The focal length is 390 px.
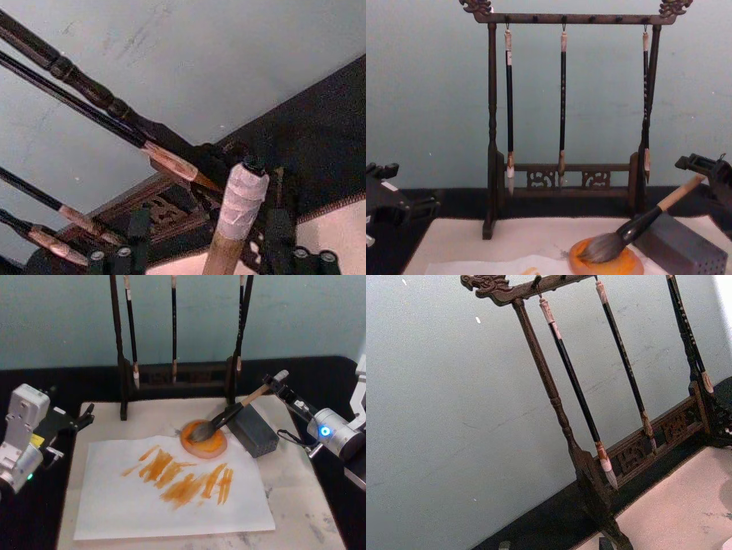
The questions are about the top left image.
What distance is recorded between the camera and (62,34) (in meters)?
0.417

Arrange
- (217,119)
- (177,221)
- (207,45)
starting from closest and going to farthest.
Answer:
(177,221), (207,45), (217,119)

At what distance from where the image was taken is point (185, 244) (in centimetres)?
40.5

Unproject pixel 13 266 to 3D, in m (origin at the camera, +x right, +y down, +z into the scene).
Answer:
(-0.440, 0.333, 1.053)

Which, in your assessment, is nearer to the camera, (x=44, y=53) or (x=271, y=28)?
(x=44, y=53)

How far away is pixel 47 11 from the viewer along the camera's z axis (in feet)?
1.305

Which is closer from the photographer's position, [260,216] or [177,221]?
[260,216]

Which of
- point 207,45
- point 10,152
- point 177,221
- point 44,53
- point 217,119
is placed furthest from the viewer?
point 10,152

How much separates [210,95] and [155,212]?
16.5 centimetres

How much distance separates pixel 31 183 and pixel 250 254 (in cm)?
53.2

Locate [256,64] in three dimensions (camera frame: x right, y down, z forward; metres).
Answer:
(0.075, -0.074, 0.388)

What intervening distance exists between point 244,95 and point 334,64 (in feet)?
0.326

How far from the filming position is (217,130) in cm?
47.6

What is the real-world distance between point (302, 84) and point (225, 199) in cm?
27.1

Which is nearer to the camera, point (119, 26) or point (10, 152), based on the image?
point (119, 26)

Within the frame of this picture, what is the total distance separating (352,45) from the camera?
0.345m

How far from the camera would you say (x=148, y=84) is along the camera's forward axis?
446 millimetres

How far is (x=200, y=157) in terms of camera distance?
255mm

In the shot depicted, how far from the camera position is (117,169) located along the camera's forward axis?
599 millimetres

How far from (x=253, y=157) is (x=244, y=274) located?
194mm

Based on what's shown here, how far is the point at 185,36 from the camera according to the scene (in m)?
0.382

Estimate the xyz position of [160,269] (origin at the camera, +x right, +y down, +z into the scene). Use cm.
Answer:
(-2.3, 13.6, 42.0)

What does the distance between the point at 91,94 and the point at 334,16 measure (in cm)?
22.6
